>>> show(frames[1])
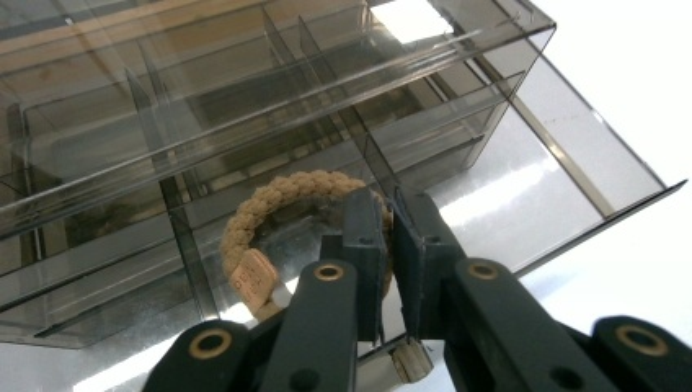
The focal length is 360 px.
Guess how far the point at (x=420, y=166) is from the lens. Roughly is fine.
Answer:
Approx. 0.19 m.
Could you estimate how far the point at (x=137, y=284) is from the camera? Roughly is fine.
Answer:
Approx. 0.15 m.
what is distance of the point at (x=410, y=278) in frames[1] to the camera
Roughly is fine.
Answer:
Approx. 0.08 m.
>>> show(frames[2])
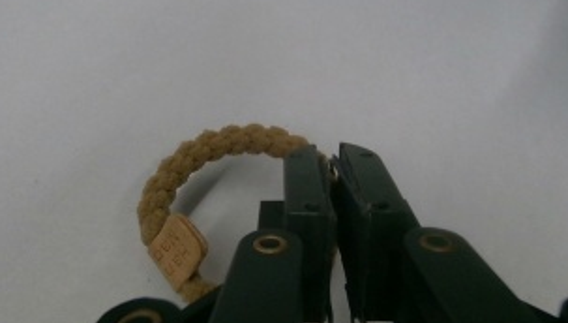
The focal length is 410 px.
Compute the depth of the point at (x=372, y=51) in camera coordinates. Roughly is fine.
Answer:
Approx. 0.15 m.
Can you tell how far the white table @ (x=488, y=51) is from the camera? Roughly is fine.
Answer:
Approx. 0.15 m.
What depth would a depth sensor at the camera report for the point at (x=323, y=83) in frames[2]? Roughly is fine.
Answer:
Approx. 0.15 m.
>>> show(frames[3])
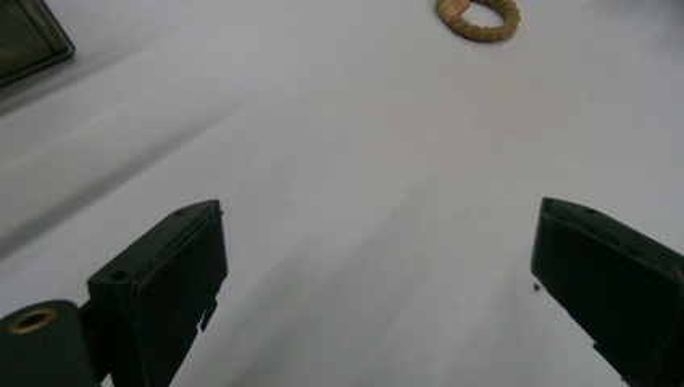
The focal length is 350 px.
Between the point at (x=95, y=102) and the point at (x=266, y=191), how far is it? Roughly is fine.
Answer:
Approx. 0.10 m.
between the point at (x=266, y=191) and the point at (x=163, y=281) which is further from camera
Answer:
The point at (x=266, y=191).
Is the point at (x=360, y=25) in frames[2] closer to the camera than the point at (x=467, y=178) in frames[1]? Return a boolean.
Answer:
True
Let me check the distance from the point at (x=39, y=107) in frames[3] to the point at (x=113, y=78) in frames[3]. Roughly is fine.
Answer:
Approx. 0.03 m.
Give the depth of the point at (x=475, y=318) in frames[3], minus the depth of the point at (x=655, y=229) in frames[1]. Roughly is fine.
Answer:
-0.08 m.
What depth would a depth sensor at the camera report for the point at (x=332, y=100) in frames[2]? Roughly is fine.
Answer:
Approx. 0.15 m.
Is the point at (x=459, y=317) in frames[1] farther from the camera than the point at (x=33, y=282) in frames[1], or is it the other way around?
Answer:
The point at (x=33, y=282) in frames[1].
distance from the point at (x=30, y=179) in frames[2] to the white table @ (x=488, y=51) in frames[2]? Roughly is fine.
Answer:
Approx. 0.17 m.
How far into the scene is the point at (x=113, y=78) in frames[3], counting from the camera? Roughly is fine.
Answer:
Approx. 0.18 m.
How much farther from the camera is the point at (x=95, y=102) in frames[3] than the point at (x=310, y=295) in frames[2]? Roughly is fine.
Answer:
0.09 m.
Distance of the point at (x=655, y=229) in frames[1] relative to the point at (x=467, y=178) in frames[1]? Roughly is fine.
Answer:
Approx. 0.11 m.
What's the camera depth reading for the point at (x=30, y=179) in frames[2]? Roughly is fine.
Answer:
Approx. 0.13 m.
